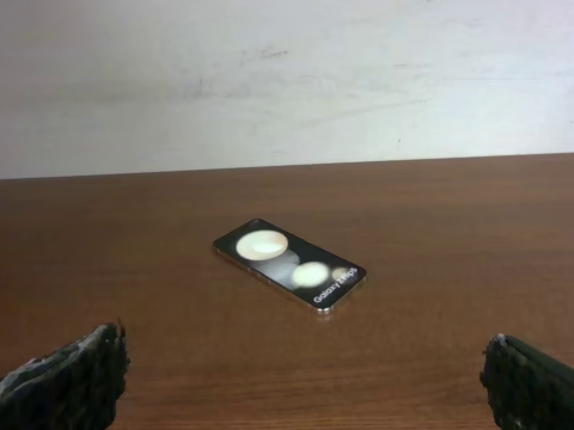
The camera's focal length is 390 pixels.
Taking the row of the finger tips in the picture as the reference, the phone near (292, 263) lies above it.
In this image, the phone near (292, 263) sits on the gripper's left.
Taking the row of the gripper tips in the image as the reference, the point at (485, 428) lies below it.
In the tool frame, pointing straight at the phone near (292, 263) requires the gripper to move down.
